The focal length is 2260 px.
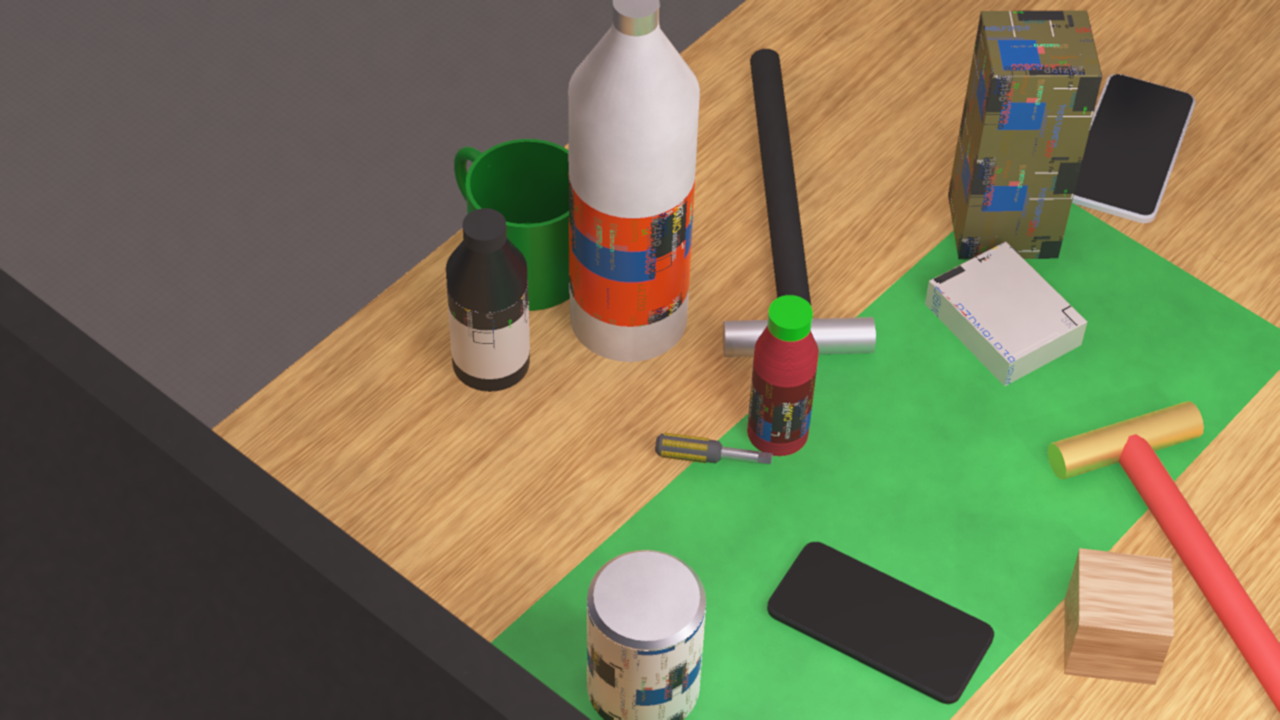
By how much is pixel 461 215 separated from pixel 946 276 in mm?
1040

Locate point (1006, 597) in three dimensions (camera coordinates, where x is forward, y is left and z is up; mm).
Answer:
(1541, -249, -162)

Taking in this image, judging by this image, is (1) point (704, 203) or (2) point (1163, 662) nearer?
(2) point (1163, 662)

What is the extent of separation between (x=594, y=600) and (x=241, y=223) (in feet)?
4.33

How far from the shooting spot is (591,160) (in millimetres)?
1518

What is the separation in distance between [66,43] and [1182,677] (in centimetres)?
178.2

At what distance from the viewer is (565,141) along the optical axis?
8.877 ft

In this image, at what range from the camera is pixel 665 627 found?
1.39 metres

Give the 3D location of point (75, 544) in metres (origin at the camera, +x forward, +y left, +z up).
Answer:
(1.069, 0.266, -0.087)

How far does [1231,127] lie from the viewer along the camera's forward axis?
6.018 ft

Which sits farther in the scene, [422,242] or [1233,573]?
[422,242]

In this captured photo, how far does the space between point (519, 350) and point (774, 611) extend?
0.888ft

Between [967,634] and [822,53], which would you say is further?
[822,53]

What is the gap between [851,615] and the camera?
1.52 metres

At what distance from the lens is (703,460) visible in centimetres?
159.9

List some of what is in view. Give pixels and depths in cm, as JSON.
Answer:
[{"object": "bottle", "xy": [631, 188], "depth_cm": 152.4}, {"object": "box", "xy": [1005, 313], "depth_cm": 166.6}]

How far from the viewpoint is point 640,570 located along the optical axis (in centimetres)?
141.7

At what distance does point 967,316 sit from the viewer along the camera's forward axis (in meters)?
1.66
